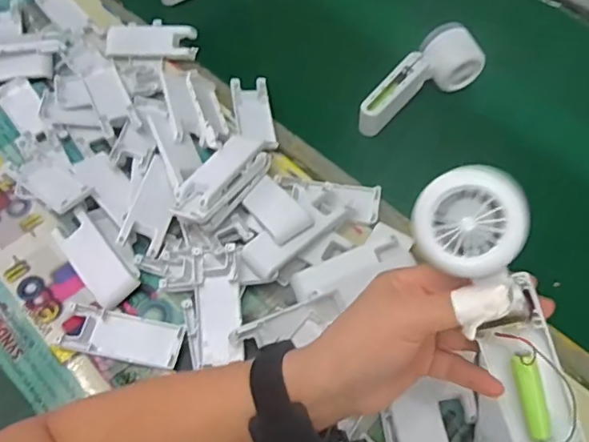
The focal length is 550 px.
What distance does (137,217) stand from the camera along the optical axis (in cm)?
51.1

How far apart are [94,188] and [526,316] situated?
15.36 inches

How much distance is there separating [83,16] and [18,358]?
1.362 ft

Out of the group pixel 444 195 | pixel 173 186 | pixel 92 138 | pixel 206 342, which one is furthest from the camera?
pixel 92 138

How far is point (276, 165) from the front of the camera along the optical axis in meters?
0.563

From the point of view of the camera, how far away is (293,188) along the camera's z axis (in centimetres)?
54.9

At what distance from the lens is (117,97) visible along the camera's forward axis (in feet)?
1.927

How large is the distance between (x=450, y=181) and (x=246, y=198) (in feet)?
0.872

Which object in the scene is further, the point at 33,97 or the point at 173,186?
the point at 33,97

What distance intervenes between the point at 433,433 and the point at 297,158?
11.66 inches

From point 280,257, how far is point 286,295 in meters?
0.040

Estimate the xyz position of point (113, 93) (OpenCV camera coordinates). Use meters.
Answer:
(-0.193, -0.136, 0.590)

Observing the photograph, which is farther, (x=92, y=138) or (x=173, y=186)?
(x=92, y=138)

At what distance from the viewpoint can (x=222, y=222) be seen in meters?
0.508

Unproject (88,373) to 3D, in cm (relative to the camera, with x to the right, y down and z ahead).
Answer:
(-17.3, 12.8, 46.5)

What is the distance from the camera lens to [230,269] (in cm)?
48.5

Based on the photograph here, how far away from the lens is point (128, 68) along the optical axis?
61.4 centimetres

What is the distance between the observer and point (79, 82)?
597 mm

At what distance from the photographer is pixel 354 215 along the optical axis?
0.531 m

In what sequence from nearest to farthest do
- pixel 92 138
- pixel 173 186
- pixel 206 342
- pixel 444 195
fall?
pixel 444 195
pixel 206 342
pixel 173 186
pixel 92 138

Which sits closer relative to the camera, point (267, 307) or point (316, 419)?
point (316, 419)

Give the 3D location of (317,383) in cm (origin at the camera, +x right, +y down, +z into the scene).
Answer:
(1.3, 9.0, 30.9)

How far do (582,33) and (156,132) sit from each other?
1.759 feet
